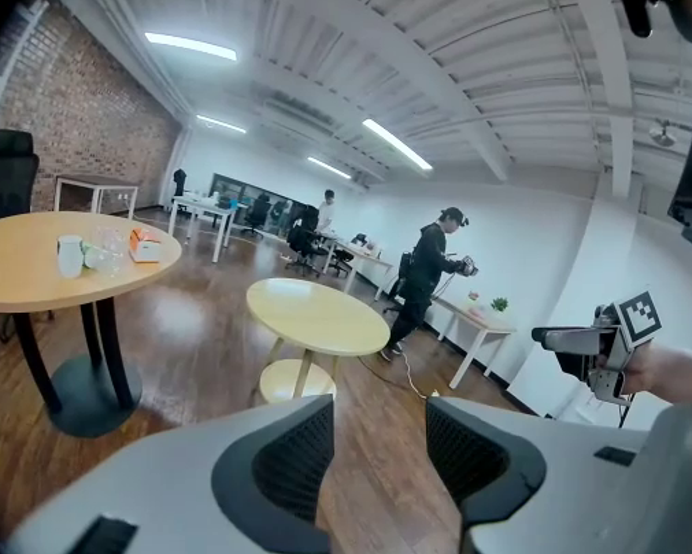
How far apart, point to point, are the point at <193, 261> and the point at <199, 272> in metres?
Just about 0.39 m.
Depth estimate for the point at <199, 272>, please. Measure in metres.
It's about 2.35 m away.
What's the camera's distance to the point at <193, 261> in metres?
It's 2.59 m away.
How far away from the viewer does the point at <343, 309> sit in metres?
0.92 m or so.
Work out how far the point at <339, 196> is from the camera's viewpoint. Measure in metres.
Its depth is about 5.95 m.
